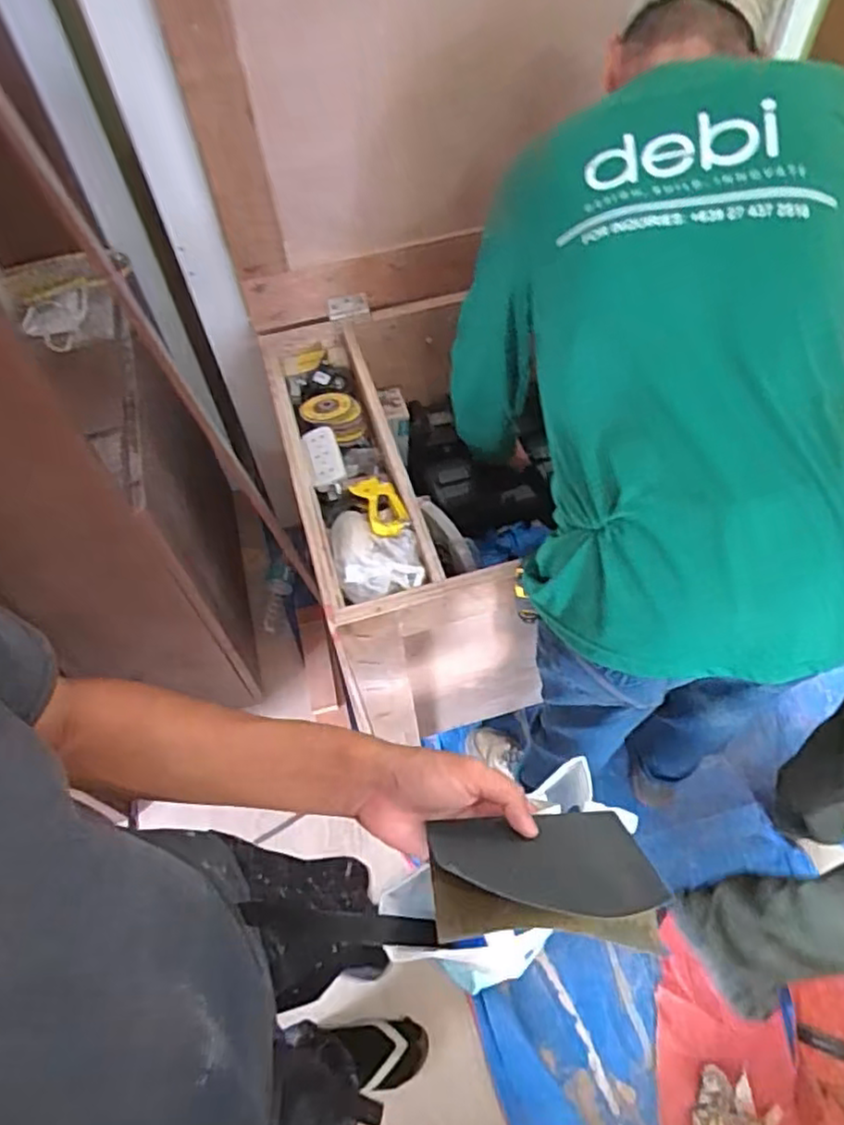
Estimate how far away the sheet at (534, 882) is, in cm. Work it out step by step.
Edge pixels: (432, 882), (669, 893)
Actual span parallel to the image plane ≈ 15.5 cm
Span in the image = √((669 - 432)² + (893 - 882)²) = 237 px
Focal length ≈ 670 px
Depth = focal length · actual span / span in the image = 670 · 15.5 / 237 = 43.8 cm
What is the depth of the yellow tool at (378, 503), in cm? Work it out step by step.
Edge pixels: (363, 477), (398, 535)
Actual span parallel to the image plane ≈ 10.6 cm
Span in the image = √((398 - 363)² + (535 - 477)²) = 68 px
Depth = focal length · actual span / span in the image = 670 · 10.6 / 68 = 104.4 cm
